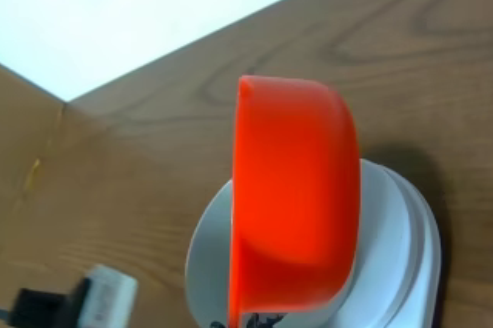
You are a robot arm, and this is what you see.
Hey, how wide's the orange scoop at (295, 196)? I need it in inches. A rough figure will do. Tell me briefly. To fit around the orange scoop at (295, 196), the fingers should spread 1 inch.
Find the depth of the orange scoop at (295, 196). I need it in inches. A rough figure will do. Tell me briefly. Along the camera's viewing axis, the orange scoop at (295, 196) is 4 inches out.
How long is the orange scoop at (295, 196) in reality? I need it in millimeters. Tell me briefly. Lengthwise, the orange scoop at (295, 196) comes in at around 48 millimeters.
